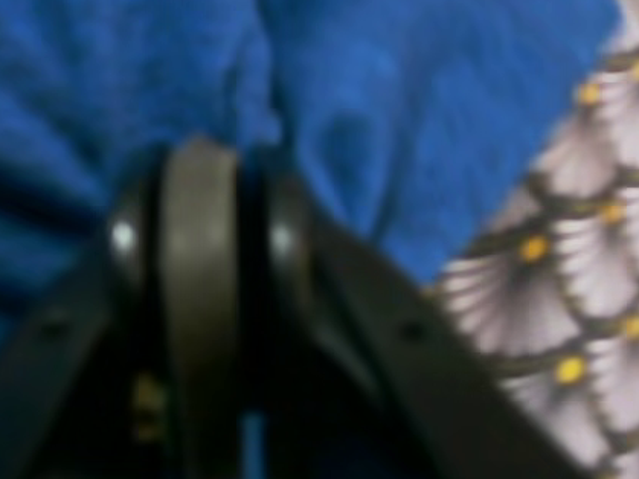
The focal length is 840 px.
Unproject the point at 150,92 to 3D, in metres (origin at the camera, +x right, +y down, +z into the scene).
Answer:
(-0.028, -0.024, 0.134)

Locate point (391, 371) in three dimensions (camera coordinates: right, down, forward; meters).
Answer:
(0.006, 0.012, 0.077)

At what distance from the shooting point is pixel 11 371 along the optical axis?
7.6cm

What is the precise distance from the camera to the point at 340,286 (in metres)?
0.090

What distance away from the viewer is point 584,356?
20.1 centimetres

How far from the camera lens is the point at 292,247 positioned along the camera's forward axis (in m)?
0.094

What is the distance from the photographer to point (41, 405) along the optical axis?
0.232ft

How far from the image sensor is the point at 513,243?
0.194 m

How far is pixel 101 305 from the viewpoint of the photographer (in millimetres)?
87

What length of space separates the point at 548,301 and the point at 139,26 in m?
0.114

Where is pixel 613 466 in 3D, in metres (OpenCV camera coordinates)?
(0.069, 0.054, 0.203)

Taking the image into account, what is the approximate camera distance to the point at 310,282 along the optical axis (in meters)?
0.093

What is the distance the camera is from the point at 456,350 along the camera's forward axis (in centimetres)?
8.2
